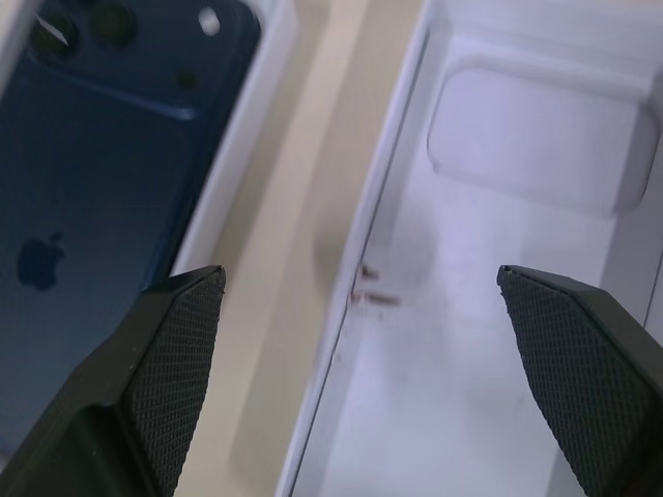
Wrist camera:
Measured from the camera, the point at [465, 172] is 14.2 cm away.
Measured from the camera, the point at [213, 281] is 9.4 cm away.
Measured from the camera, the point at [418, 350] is 13.8 cm away.
